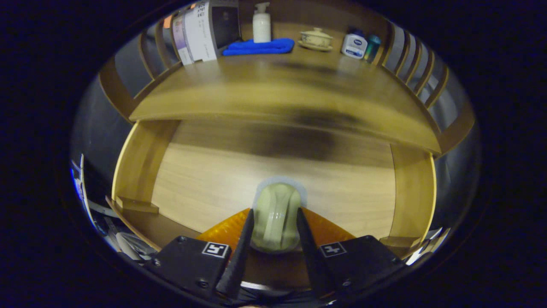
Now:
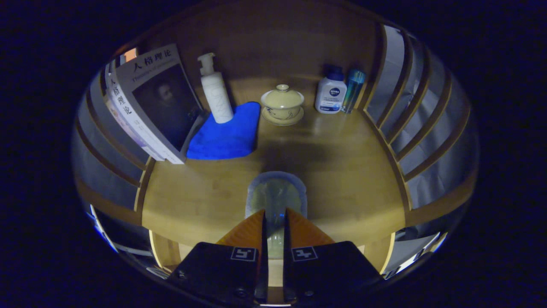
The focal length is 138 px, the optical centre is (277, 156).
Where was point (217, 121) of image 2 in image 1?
[255, 41]
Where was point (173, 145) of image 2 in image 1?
[216, 44]
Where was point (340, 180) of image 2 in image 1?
[367, 83]
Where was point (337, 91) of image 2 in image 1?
[360, 42]
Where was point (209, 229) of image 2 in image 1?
[224, 87]
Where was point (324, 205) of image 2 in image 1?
[358, 88]
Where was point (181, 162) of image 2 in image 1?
[214, 58]
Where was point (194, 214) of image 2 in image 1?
[212, 80]
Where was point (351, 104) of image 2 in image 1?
[371, 58]
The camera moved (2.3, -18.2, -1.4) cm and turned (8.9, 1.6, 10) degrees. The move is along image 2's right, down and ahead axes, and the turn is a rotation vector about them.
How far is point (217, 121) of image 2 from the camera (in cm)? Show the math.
Match in image 1: (255, 41)
Lens distortion: too large to triangulate
Estimated depth ≈ 27.3 cm
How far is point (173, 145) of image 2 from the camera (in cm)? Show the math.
Match in image 1: (216, 44)
Lens distortion: too large to triangulate
Estimated depth ≈ 20.0 cm
